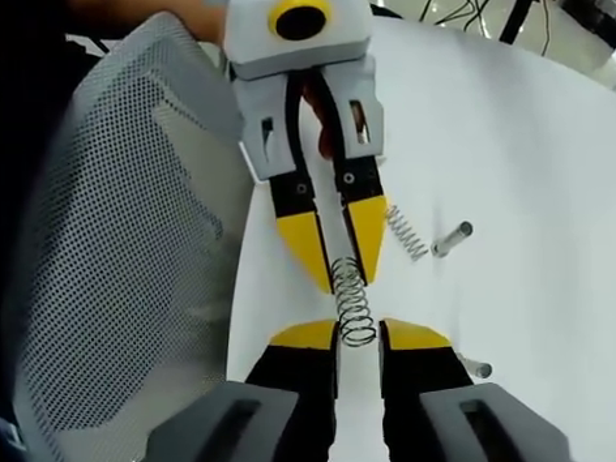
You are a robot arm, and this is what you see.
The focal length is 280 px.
<question>Depth-wise, which is further back, pixel (303, 208) or pixel (477, 88)?</question>
<answer>pixel (477, 88)</answer>
<question>distance from pixel (501, 4) to pixel (477, 88)?</question>
<answer>114.8 in</answer>
<question>i need the depth for pixel (559, 71)</question>
<answer>11.7 in</answer>
<question>What is the distance between pixel (215, 244) and pixel (303, 208), measured point to point?</question>
<answer>7.6 in</answer>
<question>How far back from the lens is pixel (501, 4)?</question>
<answer>60.2 in</answer>
